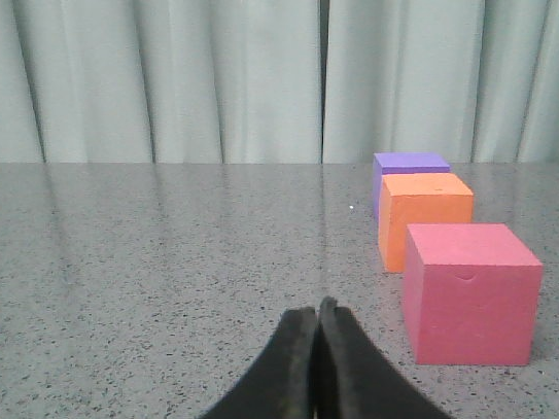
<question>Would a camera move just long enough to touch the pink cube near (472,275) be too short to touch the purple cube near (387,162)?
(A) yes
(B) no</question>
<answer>(A) yes</answer>
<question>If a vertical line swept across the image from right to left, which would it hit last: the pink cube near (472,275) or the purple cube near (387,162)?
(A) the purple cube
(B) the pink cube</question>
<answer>(A) the purple cube</answer>
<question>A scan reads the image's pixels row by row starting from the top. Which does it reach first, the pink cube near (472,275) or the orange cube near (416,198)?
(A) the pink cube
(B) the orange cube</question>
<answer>(B) the orange cube</answer>
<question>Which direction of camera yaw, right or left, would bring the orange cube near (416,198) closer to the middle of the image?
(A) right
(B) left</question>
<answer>(A) right</answer>
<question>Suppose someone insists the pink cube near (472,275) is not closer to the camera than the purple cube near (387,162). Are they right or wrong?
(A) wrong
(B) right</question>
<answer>(A) wrong</answer>
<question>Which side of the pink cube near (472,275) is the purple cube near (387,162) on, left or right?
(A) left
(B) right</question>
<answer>(A) left</answer>
